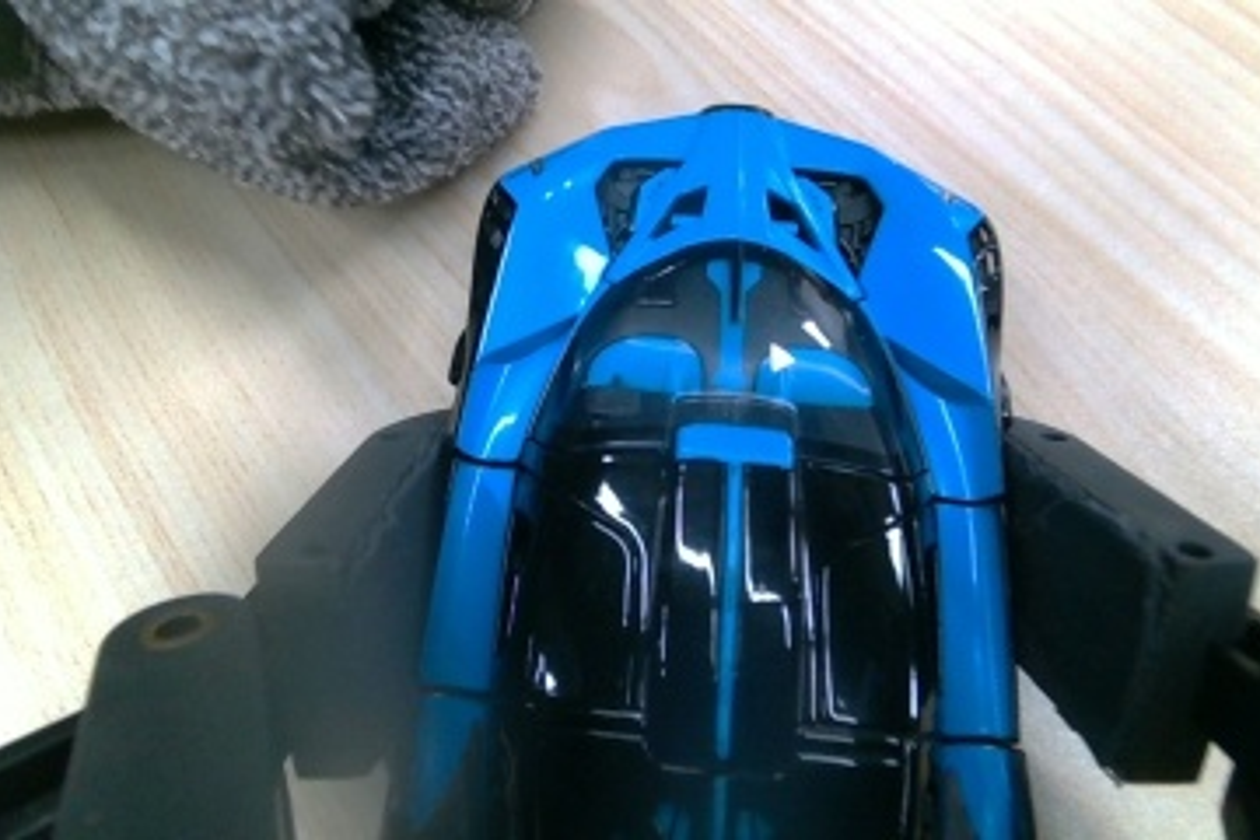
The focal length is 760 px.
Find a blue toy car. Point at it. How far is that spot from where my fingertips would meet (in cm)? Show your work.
Where the fingertips would meet: pixel (703, 463), depth: about 11.2 cm
Blue toy car: pixel (719, 670), depth: about 5.9 cm
Forward = object depth - fingertip depth = 5.9 - 11.2 = -5.3 cm
Right of the fingertips: about -0.3 cm
Down from the fingertips: about 1.3 cm
Distance = sqrt(forward^2 + right^2 + down^2) = sqrt((-5.3)^2 + (-0.3)^2 + 1.3^2) = 5.5 cm
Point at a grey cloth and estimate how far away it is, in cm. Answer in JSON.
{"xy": [337, 99], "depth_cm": 10.0}
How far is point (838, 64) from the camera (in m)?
0.138
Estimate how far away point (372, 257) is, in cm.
12.4
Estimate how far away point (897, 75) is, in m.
0.137
